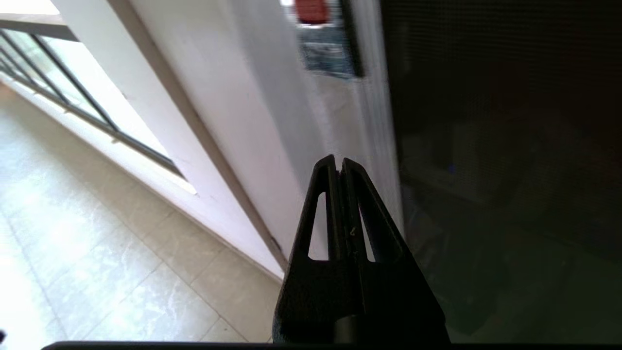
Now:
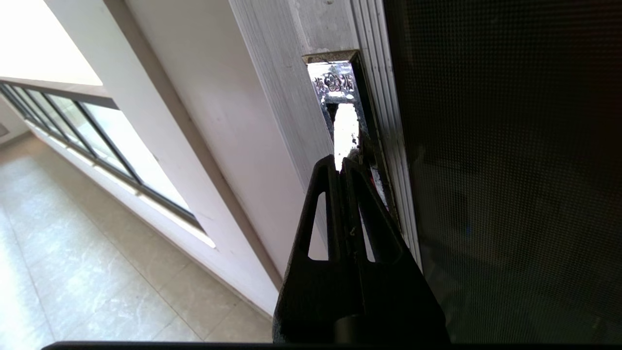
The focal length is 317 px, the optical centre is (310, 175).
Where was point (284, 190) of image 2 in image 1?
[260, 124]
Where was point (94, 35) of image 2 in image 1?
out of view
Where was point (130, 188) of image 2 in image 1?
[107, 136]
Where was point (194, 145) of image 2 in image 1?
[162, 77]
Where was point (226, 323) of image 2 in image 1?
[212, 269]
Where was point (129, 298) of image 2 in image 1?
[114, 246]
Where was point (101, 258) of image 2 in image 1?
[82, 208]
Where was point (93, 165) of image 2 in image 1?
[65, 112]
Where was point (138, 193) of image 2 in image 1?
[115, 141]
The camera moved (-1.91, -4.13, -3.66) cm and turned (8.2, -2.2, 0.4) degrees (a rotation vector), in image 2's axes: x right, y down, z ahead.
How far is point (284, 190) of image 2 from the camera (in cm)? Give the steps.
Same point in image 1: (260, 124)
Lens distortion: small
With the camera's turn undone = (260, 124) rotated by (-8.2, 2.2, -0.4) degrees = (273, 170)
Shift in y = 170 - 190 = -20 px
Pixels from centre = 170 - 175 = -5 px
Depth = (focal length * move down - pixels from centre * move ahead) / shift = (317 * (-4.13) - (-5) * (-3.66)) / (-20) = (-1309.21 - 18.3) / (-20) = -1327.51 / (-20) = 66.4 cm
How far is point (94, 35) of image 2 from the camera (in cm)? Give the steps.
Same point in image 1: out of view, so can't triangulate
Estimated depth ≈ 74.5 cm
